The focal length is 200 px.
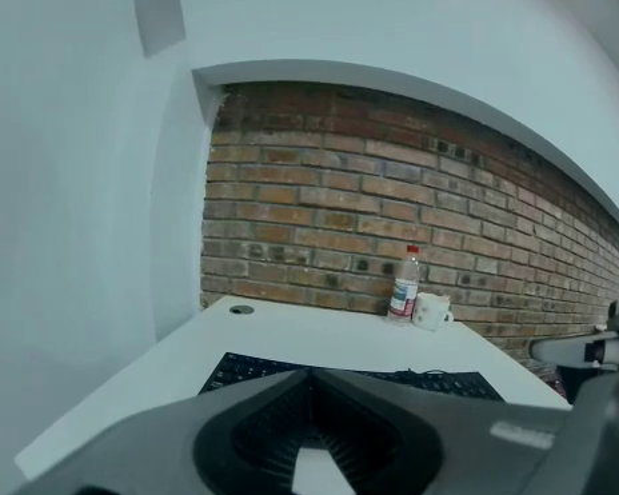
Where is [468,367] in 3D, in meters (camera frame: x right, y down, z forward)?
(0.341, 0.242, 0.315)

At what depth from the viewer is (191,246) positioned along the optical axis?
56.3 centimetres

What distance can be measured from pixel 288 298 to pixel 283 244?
0.161m

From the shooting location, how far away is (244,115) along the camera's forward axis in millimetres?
575

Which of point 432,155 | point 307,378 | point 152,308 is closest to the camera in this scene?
point 307,378

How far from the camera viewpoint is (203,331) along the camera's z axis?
0.369 meters

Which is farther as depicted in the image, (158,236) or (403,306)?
(403,306)

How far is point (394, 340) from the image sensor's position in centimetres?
42.4

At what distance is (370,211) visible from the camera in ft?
1.879

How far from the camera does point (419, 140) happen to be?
559mm

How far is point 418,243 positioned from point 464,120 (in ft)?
1.562

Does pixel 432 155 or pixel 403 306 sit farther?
pixel 432 155

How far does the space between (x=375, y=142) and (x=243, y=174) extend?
40.1cm

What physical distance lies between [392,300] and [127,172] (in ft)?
2.470

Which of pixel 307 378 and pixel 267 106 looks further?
pixel 267 106

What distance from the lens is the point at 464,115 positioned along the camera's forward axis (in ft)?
1.644

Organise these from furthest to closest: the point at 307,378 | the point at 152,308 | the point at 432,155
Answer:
the point at 432,155 > the point at 152,308 > the point at 307,378

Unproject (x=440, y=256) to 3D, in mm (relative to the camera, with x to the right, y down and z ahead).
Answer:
(409, 20, 570)

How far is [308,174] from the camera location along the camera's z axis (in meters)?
0.575

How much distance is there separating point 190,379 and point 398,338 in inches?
17.60

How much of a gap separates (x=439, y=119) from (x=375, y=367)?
748mm

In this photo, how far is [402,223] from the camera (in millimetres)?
570

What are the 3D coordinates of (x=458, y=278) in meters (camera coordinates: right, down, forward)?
(0.485, 0.088, 0.569)
